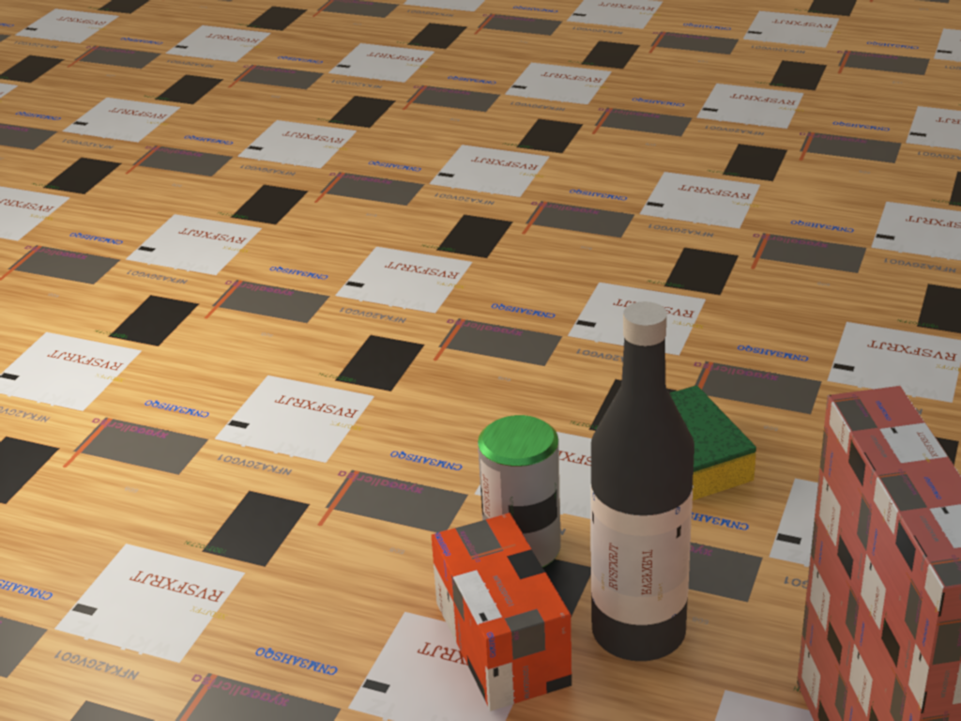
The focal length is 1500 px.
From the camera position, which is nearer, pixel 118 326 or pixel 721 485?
pixel 721 485

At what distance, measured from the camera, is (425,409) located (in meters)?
1.46

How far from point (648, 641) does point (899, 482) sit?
0.31m

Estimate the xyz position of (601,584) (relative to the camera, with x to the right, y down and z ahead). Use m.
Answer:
(0.093, 0.172, 1.153)

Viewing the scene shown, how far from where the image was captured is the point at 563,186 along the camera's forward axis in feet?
5.98

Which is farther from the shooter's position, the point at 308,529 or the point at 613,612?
the point at 308,529

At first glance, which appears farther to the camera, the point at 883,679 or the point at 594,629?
the point at 594,629

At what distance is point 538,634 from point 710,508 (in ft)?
0.90

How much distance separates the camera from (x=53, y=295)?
1.67 meters

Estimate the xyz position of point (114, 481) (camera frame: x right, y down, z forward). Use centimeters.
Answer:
(-34.0, 11.2, 139.2)

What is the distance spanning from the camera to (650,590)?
3.719ft

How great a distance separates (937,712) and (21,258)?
1209mm

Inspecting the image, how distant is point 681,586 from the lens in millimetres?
1150

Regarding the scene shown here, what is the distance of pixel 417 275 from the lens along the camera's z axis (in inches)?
65.67

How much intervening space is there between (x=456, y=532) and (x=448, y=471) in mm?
190

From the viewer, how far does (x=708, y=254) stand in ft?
5.50

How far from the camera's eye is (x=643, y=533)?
1100 mm
